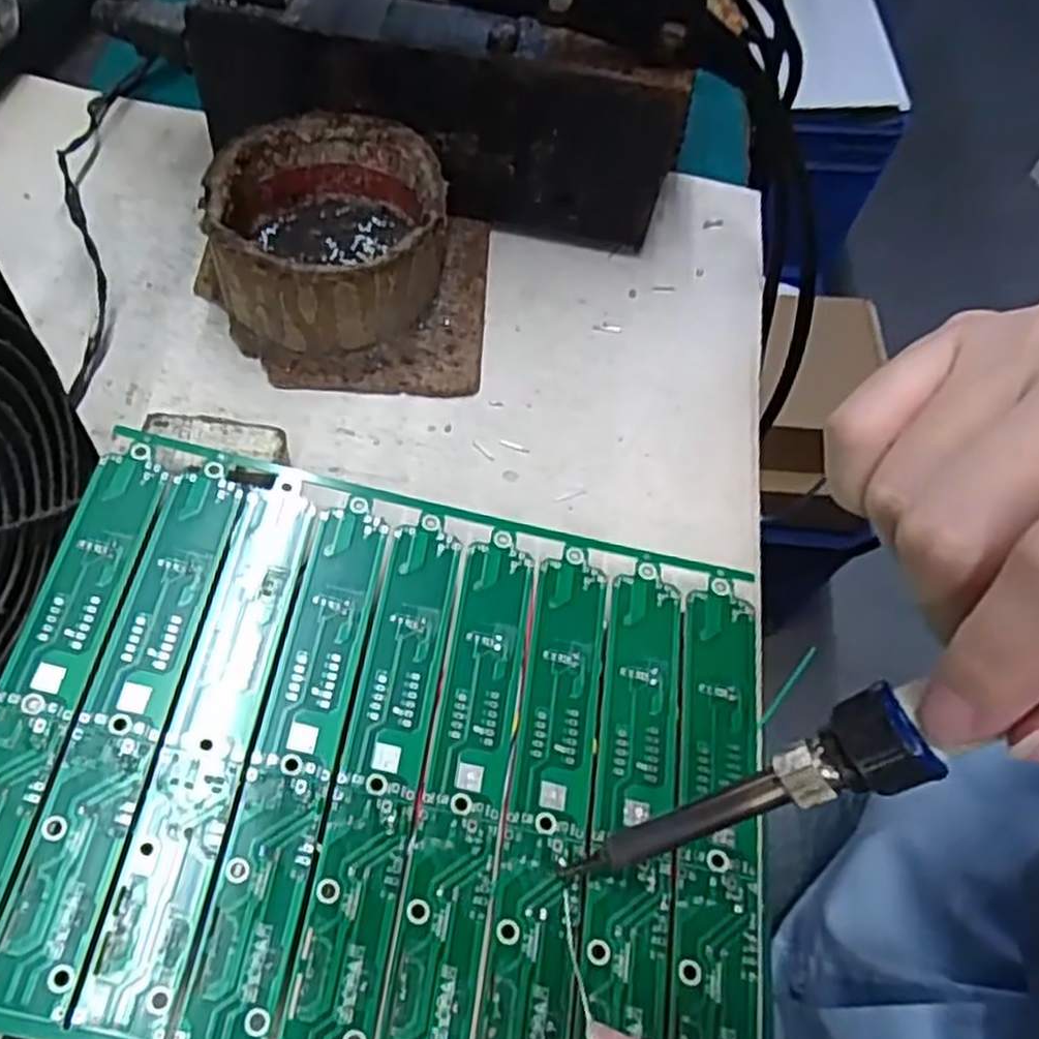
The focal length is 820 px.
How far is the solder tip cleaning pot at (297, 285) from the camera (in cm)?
30.0
